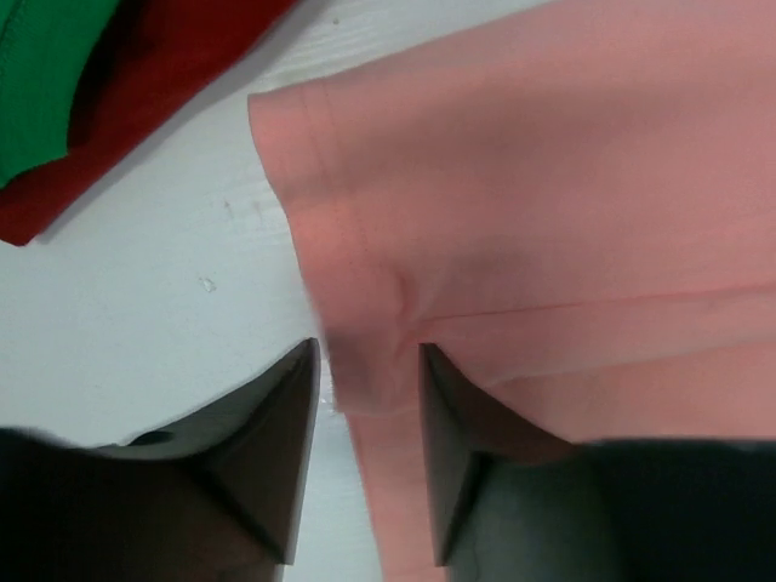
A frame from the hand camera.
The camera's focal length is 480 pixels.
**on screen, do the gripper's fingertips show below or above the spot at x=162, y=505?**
above

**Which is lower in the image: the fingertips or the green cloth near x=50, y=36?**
the fingertips

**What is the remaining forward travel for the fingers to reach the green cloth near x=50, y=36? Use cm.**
4.6 centimetres

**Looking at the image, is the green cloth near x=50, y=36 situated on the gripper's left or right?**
left

